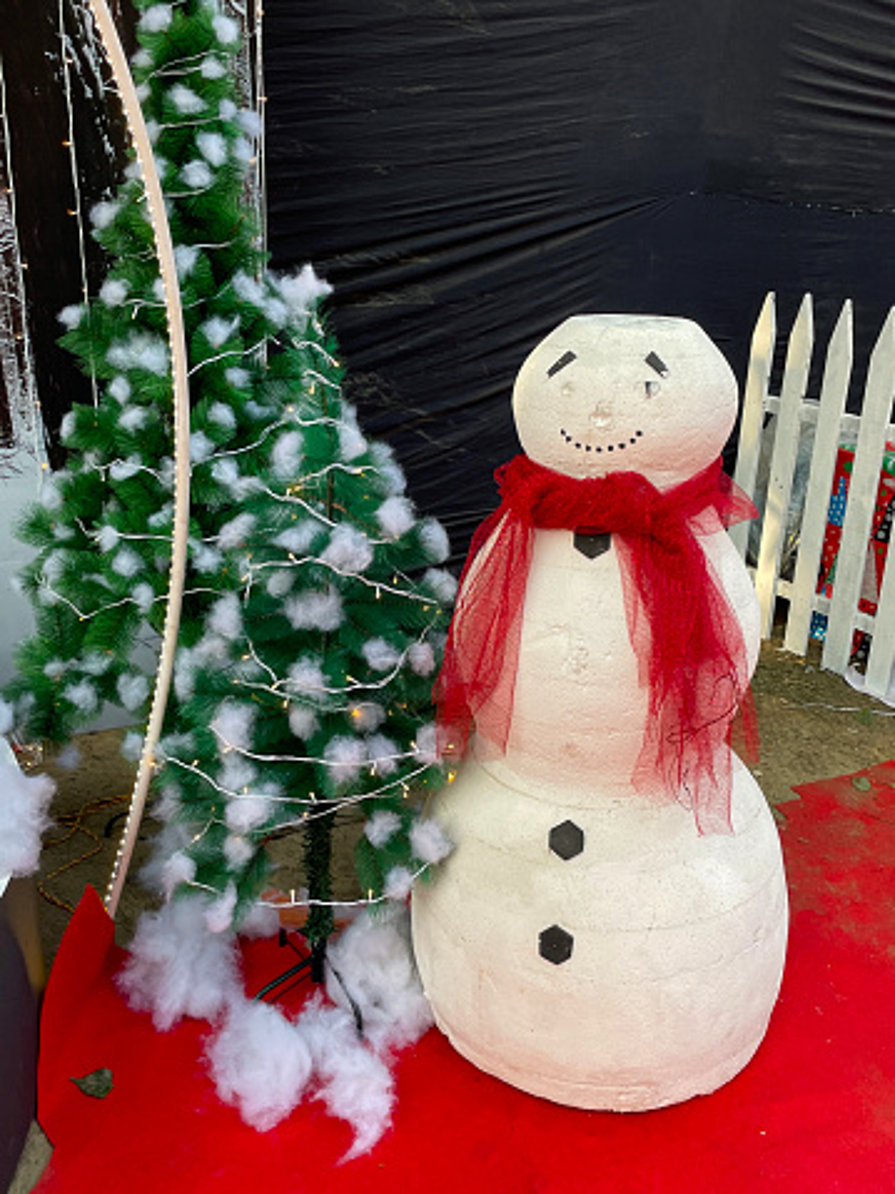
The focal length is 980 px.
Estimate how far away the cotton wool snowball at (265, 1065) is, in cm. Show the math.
Edge pixels: (220, 1027), (299, 1102)
True size ≈ 25.2 cm
Apparent size = √((299 - 220)² + (1102 - 1027)²) = 109 px
Distance from the camera = focal length × true size / apparent size = 980 × 25.2 / 109 = 226.6 cm
